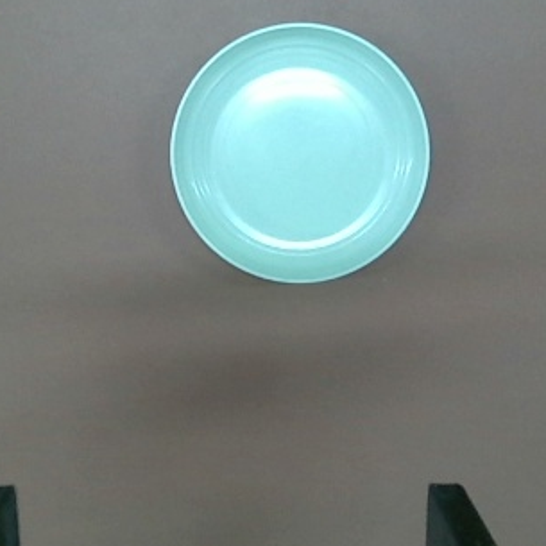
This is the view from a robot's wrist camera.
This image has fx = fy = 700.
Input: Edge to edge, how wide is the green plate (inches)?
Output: 7.7 in
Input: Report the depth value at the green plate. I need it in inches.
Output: 21.4 in
